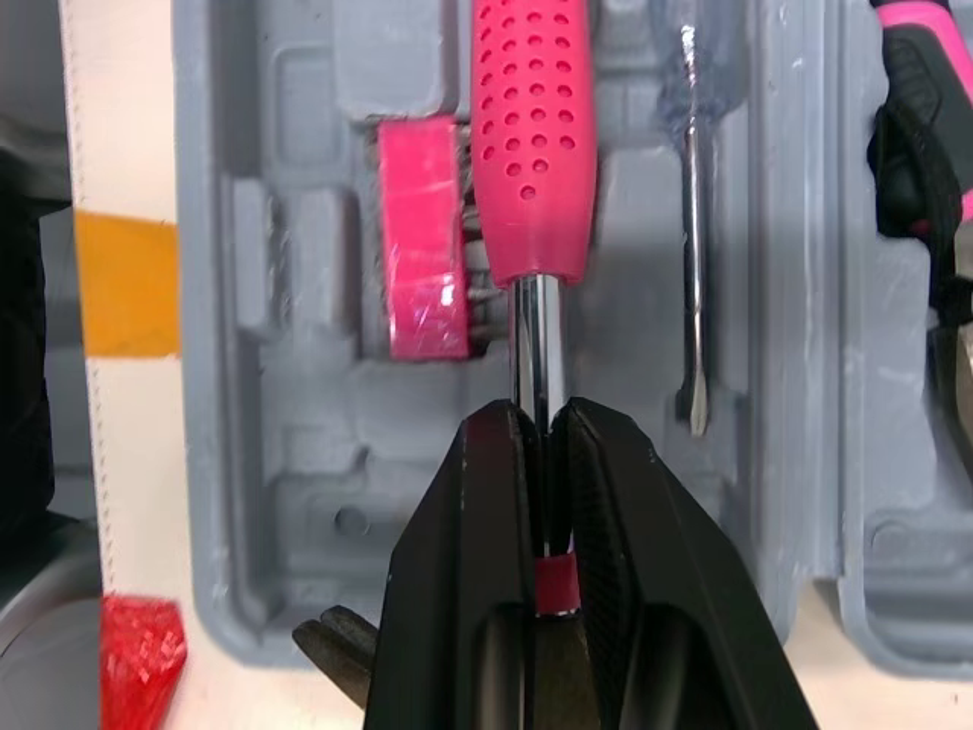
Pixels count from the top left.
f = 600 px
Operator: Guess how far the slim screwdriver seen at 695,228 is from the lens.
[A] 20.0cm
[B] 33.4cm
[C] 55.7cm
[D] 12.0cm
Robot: [D] 12.0cm
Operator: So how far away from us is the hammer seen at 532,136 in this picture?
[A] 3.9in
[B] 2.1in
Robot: [A] 3.9in
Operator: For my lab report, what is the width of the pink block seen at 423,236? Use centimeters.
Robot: 1.6cm.
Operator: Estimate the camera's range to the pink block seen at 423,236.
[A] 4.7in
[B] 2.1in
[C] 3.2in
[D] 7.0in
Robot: [A] 4.7in
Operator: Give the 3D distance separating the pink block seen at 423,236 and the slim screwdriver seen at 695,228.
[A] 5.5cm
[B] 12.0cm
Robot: [A] 5.5cm
